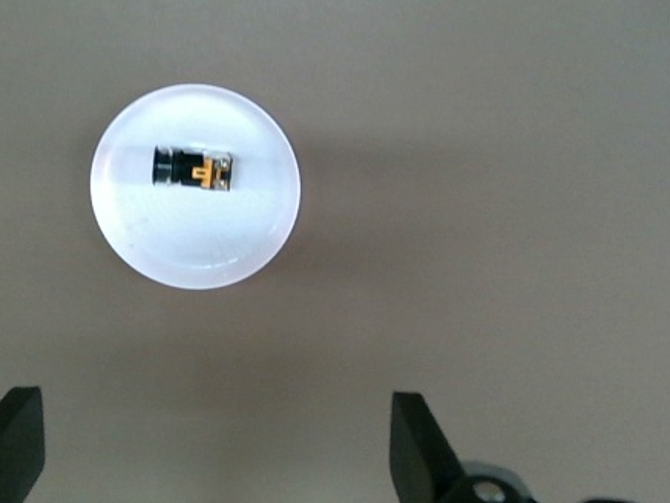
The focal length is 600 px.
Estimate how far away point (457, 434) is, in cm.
59.4
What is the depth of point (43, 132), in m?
0.528
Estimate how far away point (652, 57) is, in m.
0.517
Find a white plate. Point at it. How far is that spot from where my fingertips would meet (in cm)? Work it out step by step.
Where the fingertips would meet: at (222, 407), depth ≈ 16.4 cm
White plate: at (184, 235), depth ≈ 54.4 cm
Ahead = object depth - fingertip depth = 54.4 - 16.4 = 38.0 cm
Right of the fingertips ≈ -5.9 cm
Down from the fingertips ≈ -1.9 cm
Distance = √(ahead² + right² + down²) = √(38.0² + (-5.9)² + (-1.9)²) = 38.5 cm
